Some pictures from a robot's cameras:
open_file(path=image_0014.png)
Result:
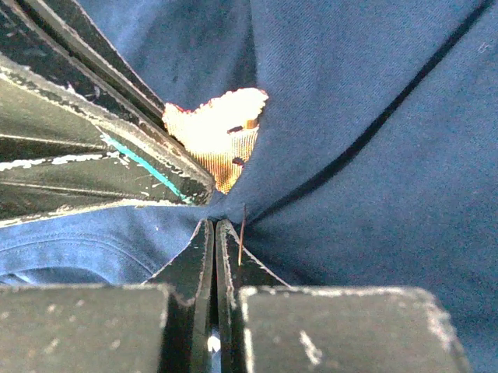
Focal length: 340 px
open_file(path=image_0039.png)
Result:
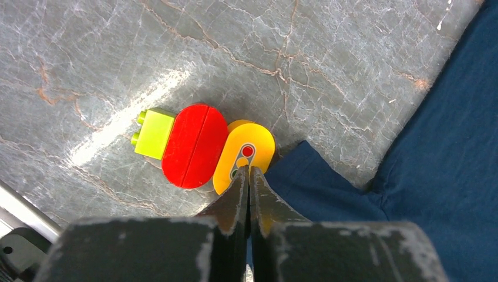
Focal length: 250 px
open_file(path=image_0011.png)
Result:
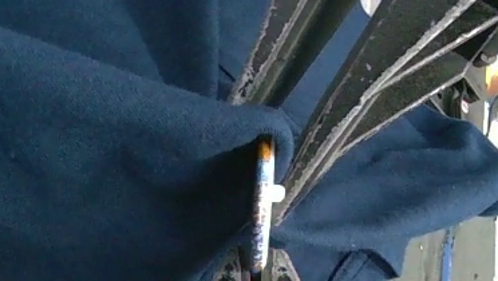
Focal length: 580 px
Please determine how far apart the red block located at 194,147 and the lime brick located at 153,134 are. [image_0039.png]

Approx. 29 mm

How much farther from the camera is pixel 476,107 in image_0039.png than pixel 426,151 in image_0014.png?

141 mm

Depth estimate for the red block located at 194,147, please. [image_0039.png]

Approx. 180 mm

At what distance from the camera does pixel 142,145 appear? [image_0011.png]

Approx. 135 mm

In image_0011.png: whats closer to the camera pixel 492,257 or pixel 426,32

Pixel 426,32

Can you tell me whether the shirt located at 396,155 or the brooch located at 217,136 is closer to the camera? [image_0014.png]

The brooch

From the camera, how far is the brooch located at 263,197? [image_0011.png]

Approx. 131 mm

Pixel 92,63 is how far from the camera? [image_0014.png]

Approx. 73 mm

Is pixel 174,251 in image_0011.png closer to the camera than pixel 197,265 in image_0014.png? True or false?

False

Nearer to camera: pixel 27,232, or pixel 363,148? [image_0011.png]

Pixel 27,232

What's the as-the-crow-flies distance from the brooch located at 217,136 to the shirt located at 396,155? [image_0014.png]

Approx. 72 mm

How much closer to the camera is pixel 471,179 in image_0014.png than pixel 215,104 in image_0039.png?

84 mm

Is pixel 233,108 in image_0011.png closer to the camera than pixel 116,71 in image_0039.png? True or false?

True

